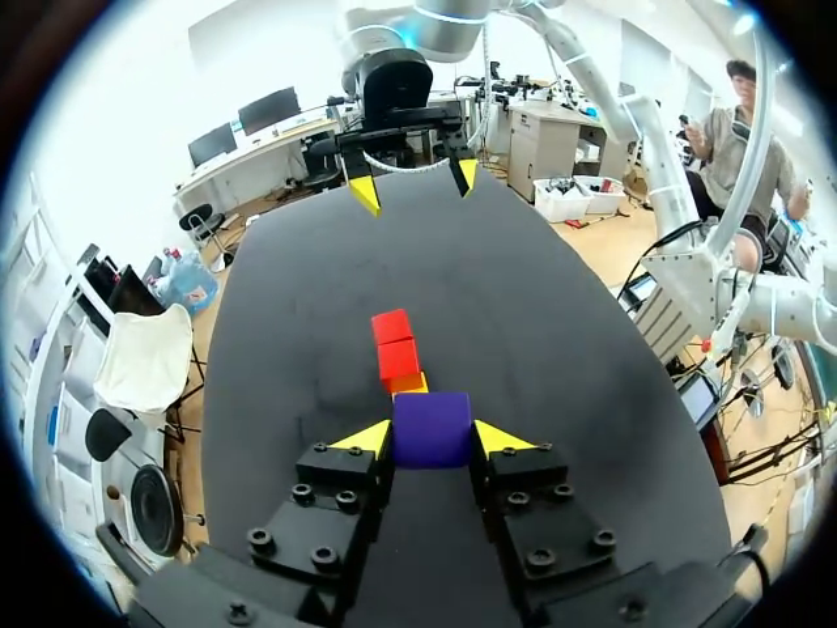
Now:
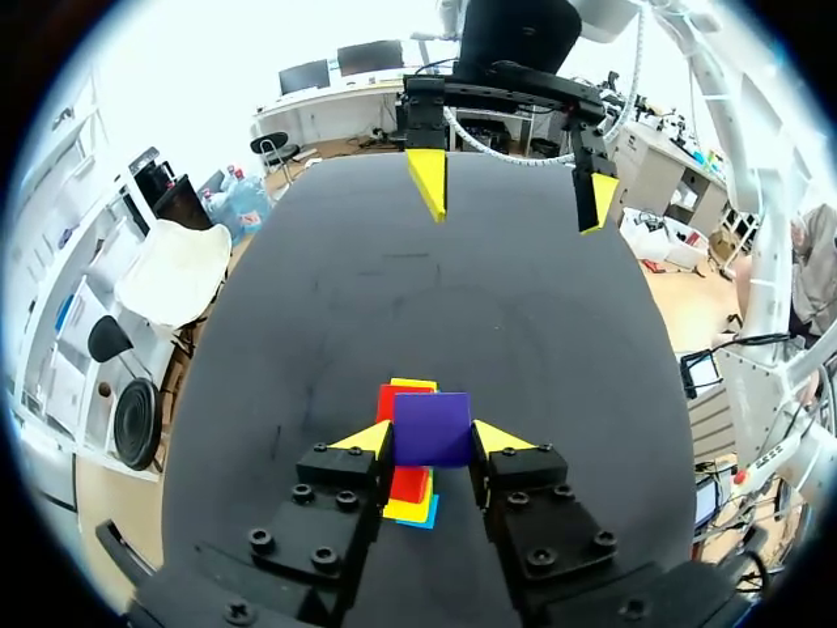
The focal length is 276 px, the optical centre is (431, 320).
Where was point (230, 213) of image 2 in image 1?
[177, 295]
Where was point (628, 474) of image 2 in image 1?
[587, 359]
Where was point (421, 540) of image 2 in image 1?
hidden
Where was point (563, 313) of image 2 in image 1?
[487, 267]
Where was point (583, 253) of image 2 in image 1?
[493, 222]
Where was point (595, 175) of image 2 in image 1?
[461, 162]
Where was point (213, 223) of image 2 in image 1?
[165, 307]
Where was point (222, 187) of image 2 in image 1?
[163, 271]
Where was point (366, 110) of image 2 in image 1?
[276, 163]
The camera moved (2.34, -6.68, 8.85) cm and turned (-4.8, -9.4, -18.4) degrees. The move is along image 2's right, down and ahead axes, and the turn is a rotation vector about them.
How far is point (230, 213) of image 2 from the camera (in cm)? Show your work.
In image 1: (177, 295)
Lens distortion: too large to triangulate
Depth by eye ≈ 144.5 cm
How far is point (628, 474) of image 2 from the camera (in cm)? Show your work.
In image 1: (587, 359)
Lens distortion: too large to triangulate
Depth by eye ≈ 20.3 cm
